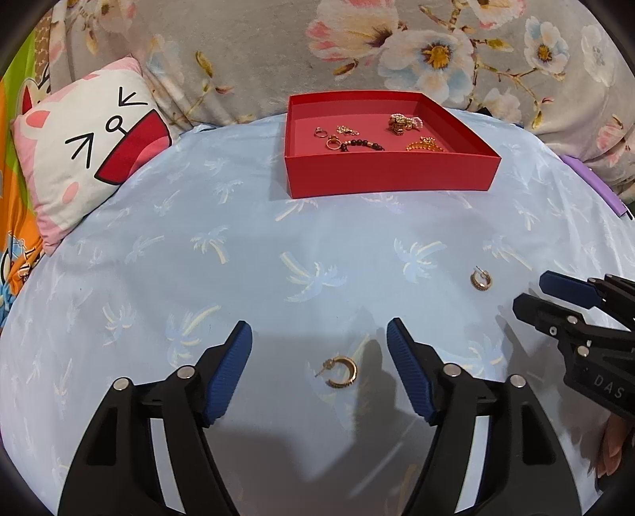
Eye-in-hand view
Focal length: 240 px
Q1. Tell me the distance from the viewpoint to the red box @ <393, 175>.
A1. 22.4 cm

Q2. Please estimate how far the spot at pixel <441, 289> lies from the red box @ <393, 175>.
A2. 12.6 cm

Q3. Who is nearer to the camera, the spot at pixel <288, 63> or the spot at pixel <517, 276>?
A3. the spot at pixel <517, 276>

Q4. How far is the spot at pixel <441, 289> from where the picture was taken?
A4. 15.4 cm

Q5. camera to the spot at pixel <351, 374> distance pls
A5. 12.0 cm

